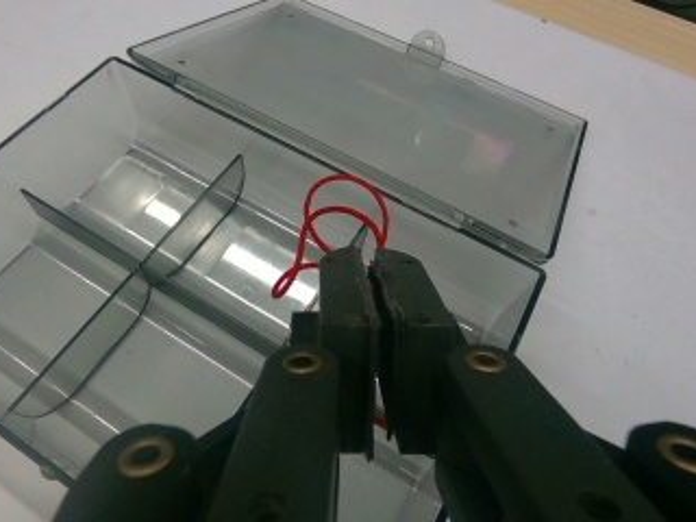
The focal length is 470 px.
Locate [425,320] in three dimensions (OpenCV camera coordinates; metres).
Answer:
(0.012, 0.010, 0.077)

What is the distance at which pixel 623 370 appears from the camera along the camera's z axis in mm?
188

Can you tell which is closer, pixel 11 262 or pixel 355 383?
pixel 355 383

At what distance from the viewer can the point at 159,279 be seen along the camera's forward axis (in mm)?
172

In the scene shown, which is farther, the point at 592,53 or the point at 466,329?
the point at 592,53

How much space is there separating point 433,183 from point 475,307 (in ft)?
0.206

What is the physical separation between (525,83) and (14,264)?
0.263 metres

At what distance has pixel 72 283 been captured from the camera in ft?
0.599

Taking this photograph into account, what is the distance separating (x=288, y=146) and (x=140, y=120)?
0.086m

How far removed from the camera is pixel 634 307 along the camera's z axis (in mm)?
201

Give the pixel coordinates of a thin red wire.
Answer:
(344, 205)

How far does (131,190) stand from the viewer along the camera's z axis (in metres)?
0.206

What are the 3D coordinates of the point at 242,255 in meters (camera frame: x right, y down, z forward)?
(-0.044, -0.002, 0.195)

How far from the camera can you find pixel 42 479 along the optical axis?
15.1 cm

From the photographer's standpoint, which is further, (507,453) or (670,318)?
(670,318)

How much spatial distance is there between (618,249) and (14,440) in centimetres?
23.3

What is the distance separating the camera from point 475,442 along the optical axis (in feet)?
0.202

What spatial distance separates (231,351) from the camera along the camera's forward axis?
0.576ft
